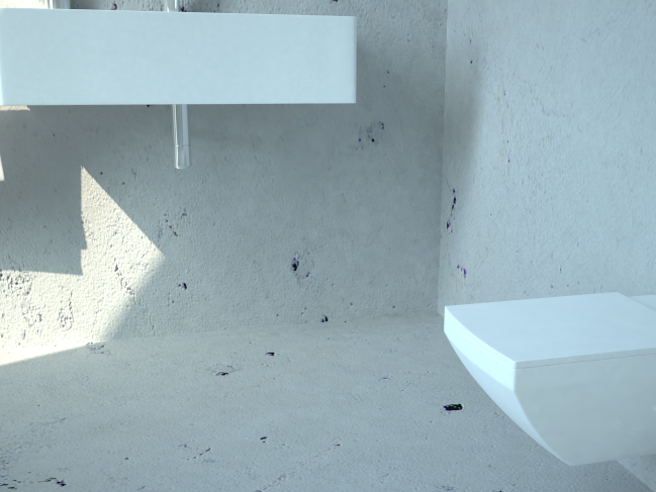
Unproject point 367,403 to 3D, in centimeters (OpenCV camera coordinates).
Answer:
(9, 38, 213)

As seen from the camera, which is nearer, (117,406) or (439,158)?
(117,406)

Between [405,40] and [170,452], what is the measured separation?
1.36 metres

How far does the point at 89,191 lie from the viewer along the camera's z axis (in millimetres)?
2483

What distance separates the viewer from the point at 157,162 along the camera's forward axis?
98.7 inches

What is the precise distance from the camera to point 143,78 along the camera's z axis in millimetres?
2063

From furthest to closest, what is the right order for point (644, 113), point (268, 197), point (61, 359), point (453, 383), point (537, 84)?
point (268, 197)
point (61, 359)
point (453, 383)
point (537, 84)
point (644, 113)

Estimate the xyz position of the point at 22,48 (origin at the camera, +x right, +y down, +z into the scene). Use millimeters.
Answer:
(-648, -420, 1990)

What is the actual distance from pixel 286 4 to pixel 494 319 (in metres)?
1.34

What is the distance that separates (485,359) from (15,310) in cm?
157

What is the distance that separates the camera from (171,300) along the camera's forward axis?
8.55 feet

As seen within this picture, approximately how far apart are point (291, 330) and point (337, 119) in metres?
0.63

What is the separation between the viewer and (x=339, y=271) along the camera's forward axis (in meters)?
2.71

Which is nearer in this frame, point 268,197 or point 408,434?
point 408,434

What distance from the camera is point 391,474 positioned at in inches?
70.5

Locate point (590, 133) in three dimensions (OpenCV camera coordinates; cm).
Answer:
(56, -24, 187)

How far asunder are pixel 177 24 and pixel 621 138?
100 cm

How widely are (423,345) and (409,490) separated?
2.74 feet

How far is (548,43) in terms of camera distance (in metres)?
2.03

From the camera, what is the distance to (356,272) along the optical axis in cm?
273

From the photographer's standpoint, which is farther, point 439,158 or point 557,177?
point 439,158

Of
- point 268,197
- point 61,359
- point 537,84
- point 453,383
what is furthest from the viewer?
point 268,197

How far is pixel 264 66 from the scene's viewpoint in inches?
83.5
